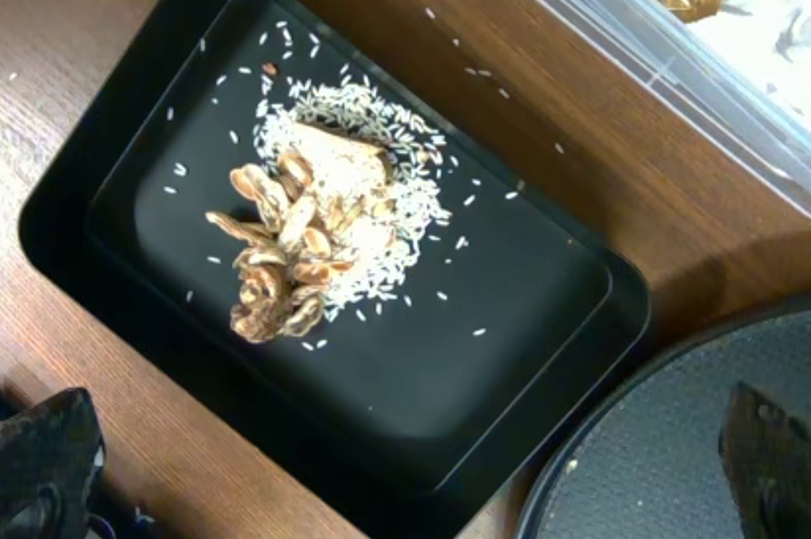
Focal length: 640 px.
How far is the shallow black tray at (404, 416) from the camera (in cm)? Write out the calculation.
Physical span ≈ 28.1 cm
Edge pixels: (105, 88), (546, 437)
Span in pixels = √((546 - 105)² + (437 - 88)²) = 562 px
Depth = focal length × physical span / span in pixels = 640 × 28.1 / 562 = 32.0 cm
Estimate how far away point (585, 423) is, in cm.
32.7
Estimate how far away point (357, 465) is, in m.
0.350
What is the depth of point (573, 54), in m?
0.317
